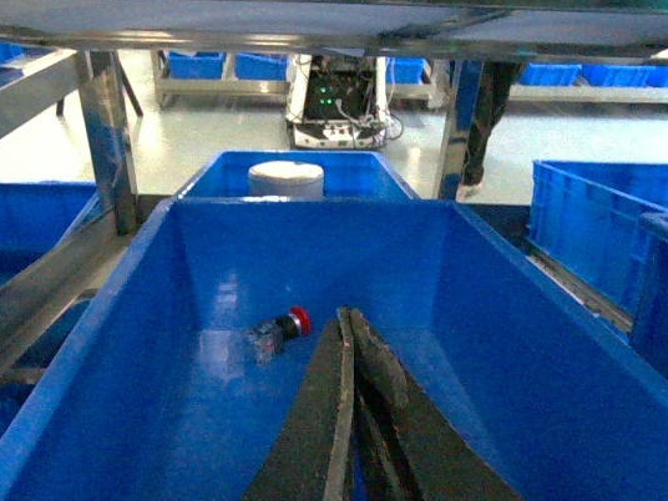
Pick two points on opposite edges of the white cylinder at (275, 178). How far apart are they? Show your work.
Physical size ≈ 13.8 cm
Endpoints: (248, 178), (323, 180)
Apparent size = √((323 − 248)² + (180 − 178)²) = 75 px
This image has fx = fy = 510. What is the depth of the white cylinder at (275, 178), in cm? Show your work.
Distance = focal length × physical size / apparent size = 510 × 13.8 / 75 = 93.8 cm
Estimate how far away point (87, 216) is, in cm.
101.6
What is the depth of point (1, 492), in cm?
21.0
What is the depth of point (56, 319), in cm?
69.1
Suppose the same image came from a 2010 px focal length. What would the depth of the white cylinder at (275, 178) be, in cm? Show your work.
Distance = focal length × physical size / apparent size = 2010 × 13.8 / 75 = 369.8 cm
